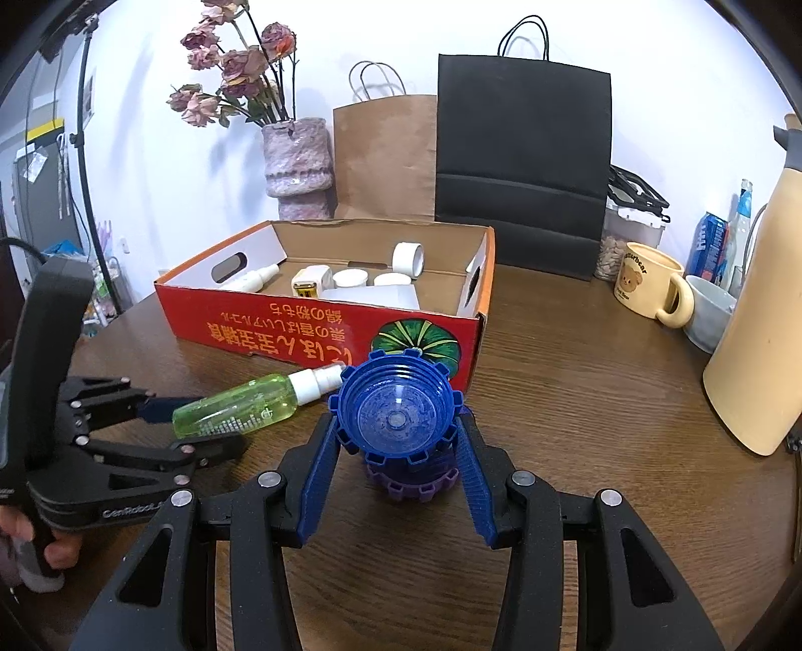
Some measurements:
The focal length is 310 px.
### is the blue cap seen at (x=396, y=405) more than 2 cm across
yes

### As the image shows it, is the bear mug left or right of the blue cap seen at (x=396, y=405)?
right

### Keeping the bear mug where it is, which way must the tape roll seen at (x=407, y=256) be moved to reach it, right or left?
right

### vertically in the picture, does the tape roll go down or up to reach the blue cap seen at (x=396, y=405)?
down

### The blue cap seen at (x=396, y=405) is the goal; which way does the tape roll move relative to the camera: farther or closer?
closer

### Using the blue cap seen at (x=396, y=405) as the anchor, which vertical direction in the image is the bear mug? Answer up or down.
up

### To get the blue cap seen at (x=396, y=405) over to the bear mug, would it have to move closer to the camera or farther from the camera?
farther

